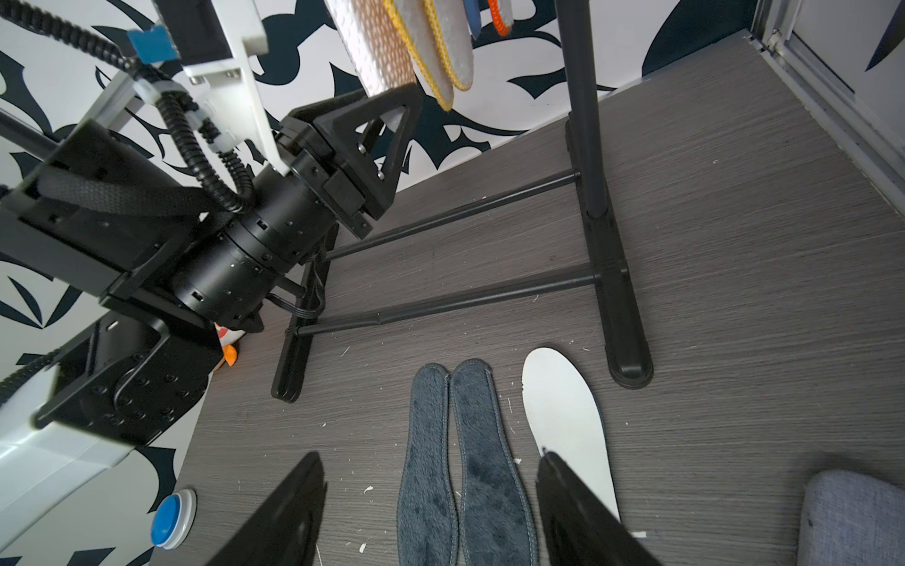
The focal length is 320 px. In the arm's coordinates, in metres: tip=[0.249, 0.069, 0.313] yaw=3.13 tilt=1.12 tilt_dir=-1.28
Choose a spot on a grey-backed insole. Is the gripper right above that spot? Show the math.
Grey-backed insole: pixel (497, 523)
Going straight down, the gripper lands at: (594, 493)
Offset right in the picture ≈ -0.102 m
Offset up in the picture ≈ -0.026 m
Picture right, in the arm's axes = (cos(yaw), sin(yaw)) = (cos(3.13), sin(3.13)) = (-1.000, 0.012)
Picture up, in the arm's axes = (-sin(yaw), cos(yaw)) = (-0.012, -1.000)
Move = offset right · picture right + offset up · picture up = -0.102 · (-1.000, 0.012) + (-0.026) · (-0.012, -1.000) = (0.102, 0.025) m
Goal = tip + move = (0.249, 0.069) + (0.102, 0.025) = (0.351, 0.094) m
Distance to move = √(0.102² + 0.025²) = 0.105 m
Lined up (within 0.02 m)? 0.105 ≥ 0.02, so no
